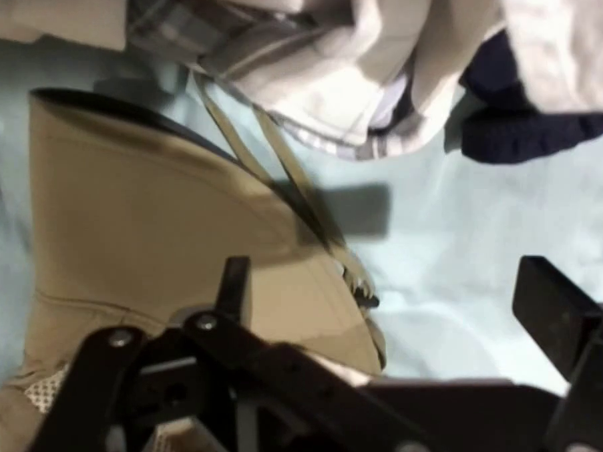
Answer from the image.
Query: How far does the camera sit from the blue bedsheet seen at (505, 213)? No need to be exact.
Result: 0.26 metres
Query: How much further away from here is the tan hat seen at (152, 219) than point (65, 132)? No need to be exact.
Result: 0.03 metres
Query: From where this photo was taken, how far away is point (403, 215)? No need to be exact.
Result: 0.25 metres
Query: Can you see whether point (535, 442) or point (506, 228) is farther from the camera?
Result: Point (506, 228)
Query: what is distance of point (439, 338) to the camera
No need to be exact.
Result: 0.28 metres
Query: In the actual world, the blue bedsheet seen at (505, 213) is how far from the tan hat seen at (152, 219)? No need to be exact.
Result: 0.18 metres
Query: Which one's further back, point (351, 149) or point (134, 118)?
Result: Point (351, 149)
